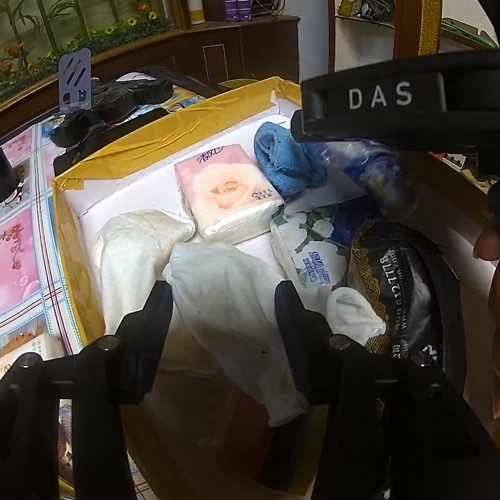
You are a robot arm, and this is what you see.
**Question:** If the pink tissue pack near (x=231, y=204) and the floral tissue pack near (x=311, y=243) swapped places, on which side of the pink tissue pack near (x=231, y=204) would the floral tissue pack near (x=311, y=243) then be in the image, left or right?
**Answer:** Left

**Question:** Looking from the camera, should the label 'the floral tissue pack near (x=311, y=243) is on the left of the pink tissue pack near (x=231, y=204)' be rejected?
**Answer:** Yes

